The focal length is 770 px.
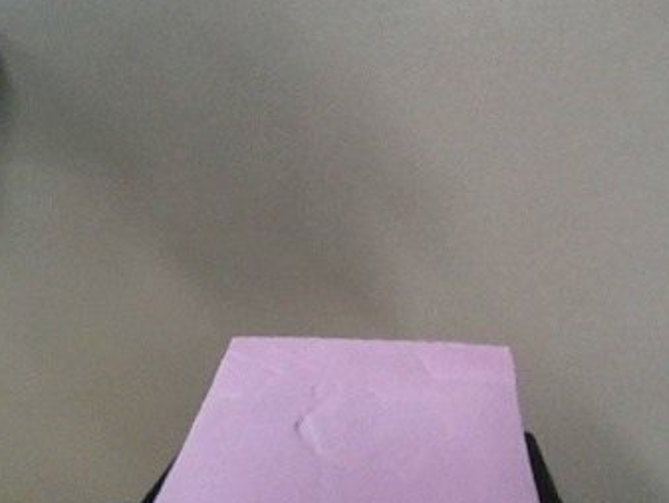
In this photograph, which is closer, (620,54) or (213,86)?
(620,54)

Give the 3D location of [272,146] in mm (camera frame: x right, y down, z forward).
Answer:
(-24, -42, 305)

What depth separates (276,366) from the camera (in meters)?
0.164

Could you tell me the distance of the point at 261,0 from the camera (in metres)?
0.298

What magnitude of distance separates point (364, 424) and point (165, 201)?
7.95 inches

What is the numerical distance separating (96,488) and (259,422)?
0.779 ft

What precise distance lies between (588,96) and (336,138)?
0.315 feet

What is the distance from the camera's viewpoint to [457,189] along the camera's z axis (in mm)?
286

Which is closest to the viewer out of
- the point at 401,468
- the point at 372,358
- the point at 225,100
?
the point at 401,468

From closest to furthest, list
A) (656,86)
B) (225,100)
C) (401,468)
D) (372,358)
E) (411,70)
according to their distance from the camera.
(401,468)
(372,358)
(656,86)
(411,70)
(225,100)

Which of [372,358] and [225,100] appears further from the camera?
[225,100]

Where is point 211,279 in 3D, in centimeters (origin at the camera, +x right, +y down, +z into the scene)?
(-4.9, 1.1, 32.2)

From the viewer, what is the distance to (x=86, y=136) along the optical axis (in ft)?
1.079

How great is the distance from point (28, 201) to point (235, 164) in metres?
0.097

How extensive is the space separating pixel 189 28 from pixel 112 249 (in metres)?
0.097

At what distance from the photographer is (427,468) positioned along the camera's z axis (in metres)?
0.130

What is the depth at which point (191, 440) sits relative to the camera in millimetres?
141

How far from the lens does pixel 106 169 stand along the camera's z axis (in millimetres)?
329

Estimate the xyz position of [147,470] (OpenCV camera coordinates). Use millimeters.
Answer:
(-79, 93, 344)

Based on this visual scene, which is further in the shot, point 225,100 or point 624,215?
point 225,100

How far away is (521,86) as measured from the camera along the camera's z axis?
274 mm

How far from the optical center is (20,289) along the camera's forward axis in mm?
349

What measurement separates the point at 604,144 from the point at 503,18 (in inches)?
2.31
